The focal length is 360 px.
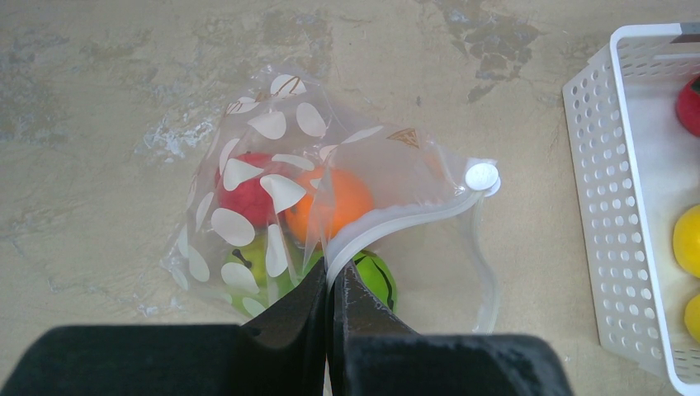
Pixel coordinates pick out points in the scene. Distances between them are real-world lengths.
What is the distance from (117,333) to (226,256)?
0.716ft

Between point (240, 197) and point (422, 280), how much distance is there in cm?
20.0

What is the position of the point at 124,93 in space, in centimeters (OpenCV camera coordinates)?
(-23.3, -10.8, 35.4)

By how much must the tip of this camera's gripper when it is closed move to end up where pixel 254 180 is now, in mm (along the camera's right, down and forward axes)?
(-53, -37, 67)

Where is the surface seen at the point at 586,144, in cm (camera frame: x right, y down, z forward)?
(22.3, -5.4, 33.9)

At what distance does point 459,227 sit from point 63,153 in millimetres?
396

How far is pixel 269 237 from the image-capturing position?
0.696 ft

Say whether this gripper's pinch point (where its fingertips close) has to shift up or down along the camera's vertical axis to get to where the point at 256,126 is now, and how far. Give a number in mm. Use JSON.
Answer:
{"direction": "up", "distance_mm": 75}

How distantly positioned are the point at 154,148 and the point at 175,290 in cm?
14.1

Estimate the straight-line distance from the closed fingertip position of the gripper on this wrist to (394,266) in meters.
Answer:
0.204

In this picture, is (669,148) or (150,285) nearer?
(150,285)

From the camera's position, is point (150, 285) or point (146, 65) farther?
point (146, 65)

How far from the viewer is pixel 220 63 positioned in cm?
36.3

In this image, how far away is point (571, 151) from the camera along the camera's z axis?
368 mm

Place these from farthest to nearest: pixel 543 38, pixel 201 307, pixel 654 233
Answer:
1. pixel 543 38
2. pixel 654 233
3. pixel 201 307

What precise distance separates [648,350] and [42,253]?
535 millimetres

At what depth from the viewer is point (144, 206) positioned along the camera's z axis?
1.114 feet

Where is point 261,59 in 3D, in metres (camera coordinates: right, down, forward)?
(-0.098, -0.146, 0.366)

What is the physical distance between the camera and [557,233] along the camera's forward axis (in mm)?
355

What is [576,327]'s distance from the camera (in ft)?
1.126

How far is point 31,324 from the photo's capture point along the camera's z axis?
1.052ft

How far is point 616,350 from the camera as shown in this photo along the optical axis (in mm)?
321

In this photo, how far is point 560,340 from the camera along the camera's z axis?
341mm

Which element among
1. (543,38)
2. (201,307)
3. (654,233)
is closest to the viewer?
(201,307)

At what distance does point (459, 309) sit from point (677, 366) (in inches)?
7.13

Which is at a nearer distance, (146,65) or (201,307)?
(201,307)

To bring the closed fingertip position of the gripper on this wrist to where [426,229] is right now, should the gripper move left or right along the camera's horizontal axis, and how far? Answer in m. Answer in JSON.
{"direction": "right", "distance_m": 0.078}
